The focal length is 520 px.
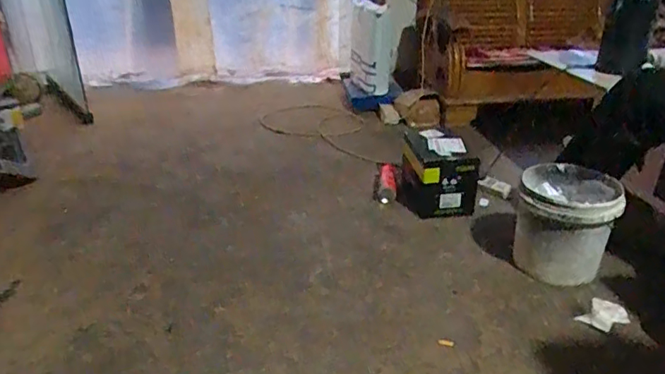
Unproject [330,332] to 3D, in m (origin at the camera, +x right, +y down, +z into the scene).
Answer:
(-0.006, 0.358, 1.273)

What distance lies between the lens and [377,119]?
8.404 ft

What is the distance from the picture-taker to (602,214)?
4.146 feet

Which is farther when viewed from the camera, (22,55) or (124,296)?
(22,55)

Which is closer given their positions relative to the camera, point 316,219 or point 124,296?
point 124,296

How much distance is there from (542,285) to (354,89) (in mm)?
1758

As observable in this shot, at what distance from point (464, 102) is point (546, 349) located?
4.894 ft

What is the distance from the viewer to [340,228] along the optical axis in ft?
5.471

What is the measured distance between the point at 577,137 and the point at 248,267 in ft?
3.788

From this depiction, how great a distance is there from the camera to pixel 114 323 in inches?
49.08

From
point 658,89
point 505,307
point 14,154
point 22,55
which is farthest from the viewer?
point 22,55

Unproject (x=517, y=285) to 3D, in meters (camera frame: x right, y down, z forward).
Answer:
(0.503, 0.267, 1.407)

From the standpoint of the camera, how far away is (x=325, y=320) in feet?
4.276

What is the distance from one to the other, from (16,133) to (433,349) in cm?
157.6

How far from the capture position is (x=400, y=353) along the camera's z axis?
119.6 cm

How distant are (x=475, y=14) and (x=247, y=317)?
212.4cm

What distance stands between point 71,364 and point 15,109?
1.262m

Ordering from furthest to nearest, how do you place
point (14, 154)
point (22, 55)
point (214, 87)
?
point (214, 87)
point (22, 55)
point (14, 154)

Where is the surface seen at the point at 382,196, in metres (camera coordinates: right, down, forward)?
(0.172, 0.033, 1.795)

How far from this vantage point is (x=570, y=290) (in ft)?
4.401

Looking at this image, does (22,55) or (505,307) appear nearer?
(505,307)

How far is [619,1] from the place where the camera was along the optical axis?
4.886 feet

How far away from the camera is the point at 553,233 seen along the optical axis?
129.7 cm
